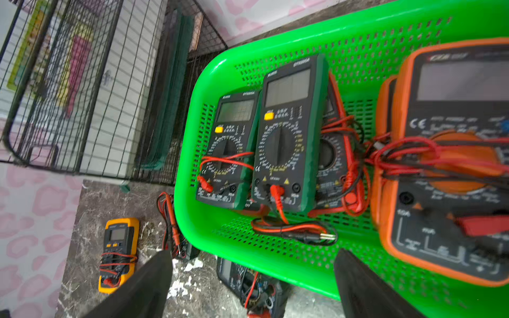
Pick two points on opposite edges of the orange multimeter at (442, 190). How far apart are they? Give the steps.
Actual size ≈ 17.3 cm
Endpoints: (442, 44), (442, 274)
Size in pixels = 274 − 44 = 230 px
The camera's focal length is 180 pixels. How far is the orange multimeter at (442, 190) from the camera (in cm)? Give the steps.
Distance = focal length × actual size ÷ size in pixels = 180 × 17.3 ÷ 230 = 13.5 cm
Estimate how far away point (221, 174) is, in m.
0.249
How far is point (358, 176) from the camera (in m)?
0.190
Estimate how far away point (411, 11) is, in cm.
17.1
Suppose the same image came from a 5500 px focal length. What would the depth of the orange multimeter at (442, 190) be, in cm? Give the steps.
Distance = focal length × actual size ÷ size in pixels = 5500 × 17.3 ÷ 230 = 413.7 cm
